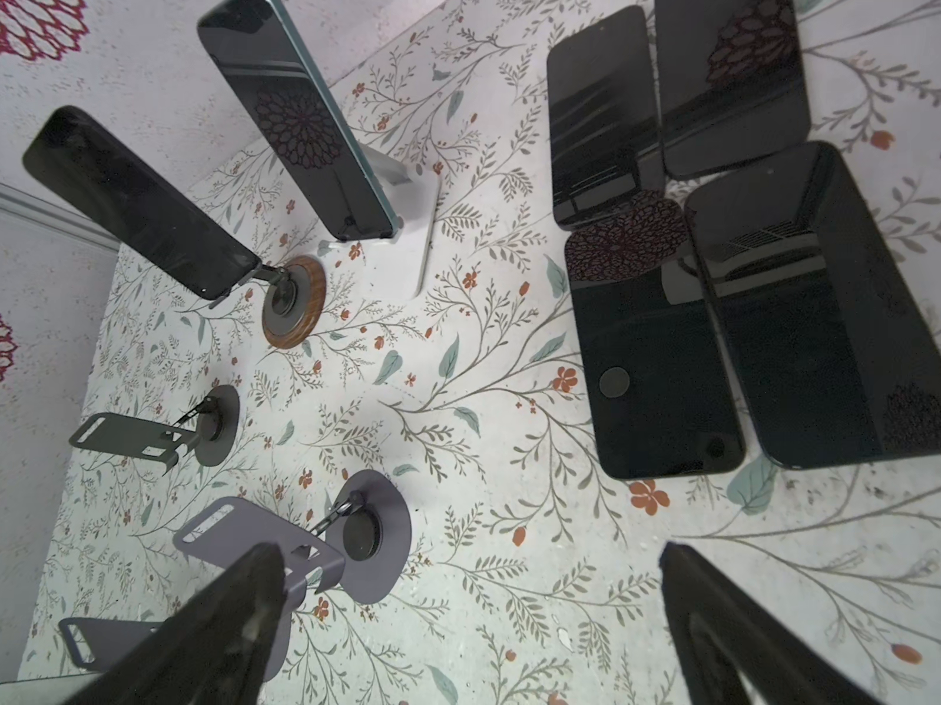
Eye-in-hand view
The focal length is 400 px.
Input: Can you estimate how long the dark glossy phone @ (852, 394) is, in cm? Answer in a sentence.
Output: Based on the photo, the length of the dark glossy phone @ (852, 394) is estimated at 14.6cm.
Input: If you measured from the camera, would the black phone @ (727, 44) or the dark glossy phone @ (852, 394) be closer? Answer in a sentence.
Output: Between the dark glossy phone @ (852, 394) and the black phone @ (727, 44), the nearer to the camera turns out to be the dark glossy phone.
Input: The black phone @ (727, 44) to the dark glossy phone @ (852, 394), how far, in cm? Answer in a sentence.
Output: Between the black phone @ (727, 44) and the dark glossy phone @ (852, 394), the distance is 20.2cm.
